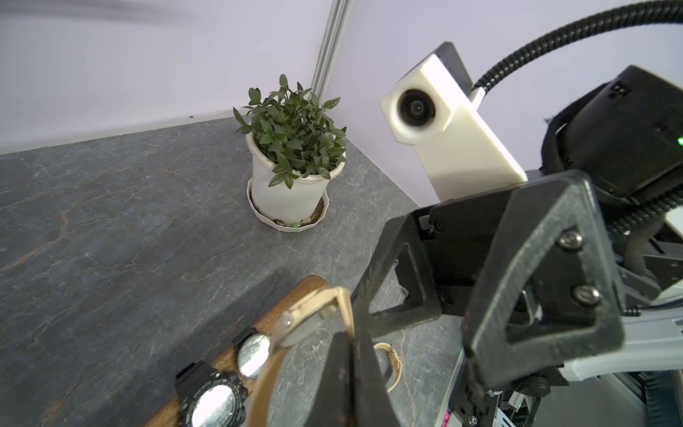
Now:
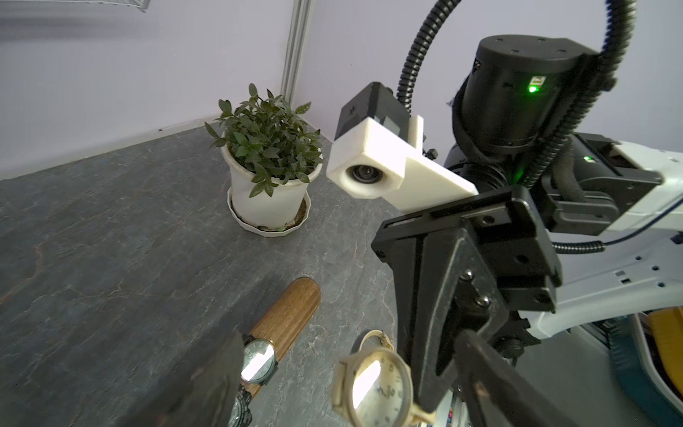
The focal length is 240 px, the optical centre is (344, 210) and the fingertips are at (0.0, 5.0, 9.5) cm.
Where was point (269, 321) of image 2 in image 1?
[274, 316]
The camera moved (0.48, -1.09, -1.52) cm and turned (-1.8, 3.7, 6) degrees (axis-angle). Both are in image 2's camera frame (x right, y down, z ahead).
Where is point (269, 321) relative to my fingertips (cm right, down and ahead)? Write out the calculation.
Match in image 1: (274, 316)
Lens distortion: small
Without the rotation = (274, 316) rotated by (1.8, -3.7, -6) degrees = (269, 317)
Shift in y = 317 - 321 = -4 px, too small to triangulate
Estimated depth: about 29.7 cm
Right of the camera: about -9.3 cm
Down from the camera: about 12.8 cm
Offset = (right, down, depth) - fingertips = (-9.3, 12.8, 29.7) - (0.0, 5.0, 9.5) = (-9.3, 7.8, 20.2) cm
Is that point where the fingertips would close? no
